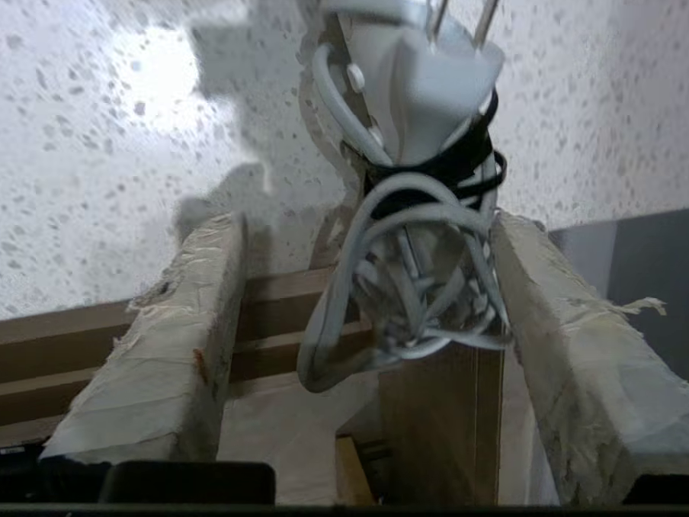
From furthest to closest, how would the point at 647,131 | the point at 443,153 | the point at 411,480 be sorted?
the point at 411,480
the point at 647,131
the point at 443,153

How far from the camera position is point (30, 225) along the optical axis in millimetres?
171

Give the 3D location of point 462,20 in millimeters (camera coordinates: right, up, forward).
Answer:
(46, 93, 193)

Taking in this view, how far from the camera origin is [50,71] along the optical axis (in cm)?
15.9

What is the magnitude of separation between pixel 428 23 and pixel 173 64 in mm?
88

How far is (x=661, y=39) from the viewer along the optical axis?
21.9cm

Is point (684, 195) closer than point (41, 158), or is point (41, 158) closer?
point (41, 158)

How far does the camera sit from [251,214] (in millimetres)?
195

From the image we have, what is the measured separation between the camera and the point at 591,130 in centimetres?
22.4

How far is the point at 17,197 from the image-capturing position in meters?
0.17

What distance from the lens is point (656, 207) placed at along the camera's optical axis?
247mm

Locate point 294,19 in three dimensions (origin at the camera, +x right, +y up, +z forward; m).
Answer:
(-0.018, 0.086, 0.177)

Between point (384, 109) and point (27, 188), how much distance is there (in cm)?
12.5

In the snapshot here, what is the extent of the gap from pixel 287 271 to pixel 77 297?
0.267 feet

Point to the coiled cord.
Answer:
(420, 302)

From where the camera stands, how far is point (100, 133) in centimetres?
16.9

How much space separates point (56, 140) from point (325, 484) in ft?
4.20

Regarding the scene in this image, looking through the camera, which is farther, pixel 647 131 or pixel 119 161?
pixel 647 131
